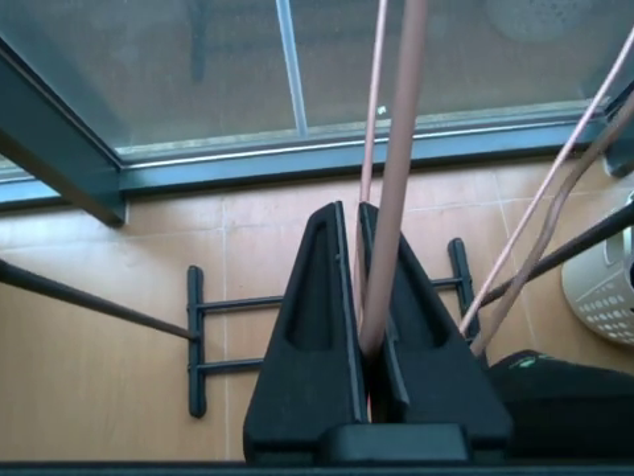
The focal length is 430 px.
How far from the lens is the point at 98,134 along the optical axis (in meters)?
1.164

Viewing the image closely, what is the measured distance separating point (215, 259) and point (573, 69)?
42.42 inches

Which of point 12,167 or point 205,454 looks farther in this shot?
point 12,167

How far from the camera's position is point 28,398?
1140mm

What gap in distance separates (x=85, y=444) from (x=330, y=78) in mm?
1114

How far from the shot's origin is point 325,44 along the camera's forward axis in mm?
939

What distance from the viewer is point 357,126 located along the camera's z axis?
1.241 m

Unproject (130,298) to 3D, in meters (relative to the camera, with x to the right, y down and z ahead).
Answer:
(-0.532, 0.171, 1.222)

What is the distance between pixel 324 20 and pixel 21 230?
1.104 m

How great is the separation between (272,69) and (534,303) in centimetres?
91.4

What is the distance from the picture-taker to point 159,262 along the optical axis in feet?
4.112

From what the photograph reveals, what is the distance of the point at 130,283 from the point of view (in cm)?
123.7

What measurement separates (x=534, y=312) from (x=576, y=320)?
0.112 meters

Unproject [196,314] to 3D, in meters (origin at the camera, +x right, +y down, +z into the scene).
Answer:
(-0.326, 0.204, 1.159)

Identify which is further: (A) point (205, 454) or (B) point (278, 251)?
(B) point (278, 251)

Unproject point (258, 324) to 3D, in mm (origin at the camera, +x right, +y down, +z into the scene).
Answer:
(-161, 237, 1179)

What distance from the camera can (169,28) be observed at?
2.843ft

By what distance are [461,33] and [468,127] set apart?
383 millimetres

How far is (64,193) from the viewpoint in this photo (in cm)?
107.7

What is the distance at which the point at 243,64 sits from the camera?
976 mm
